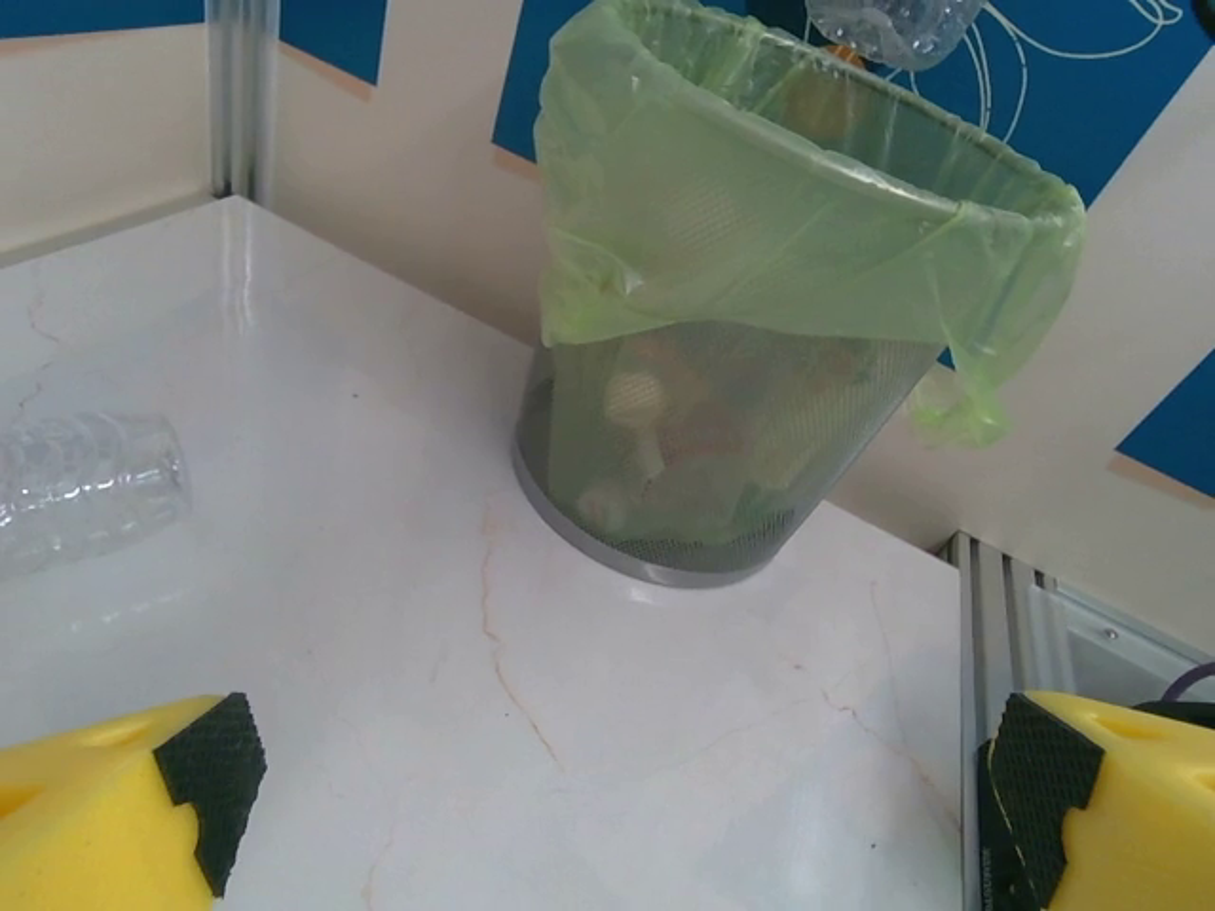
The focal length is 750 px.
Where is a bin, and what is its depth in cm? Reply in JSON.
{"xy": [779, 228], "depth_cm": 30.8}
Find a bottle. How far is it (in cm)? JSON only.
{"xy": [90, 483], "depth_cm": 34.3}
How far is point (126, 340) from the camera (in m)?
0.489
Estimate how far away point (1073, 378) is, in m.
0.541
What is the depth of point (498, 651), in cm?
40.4
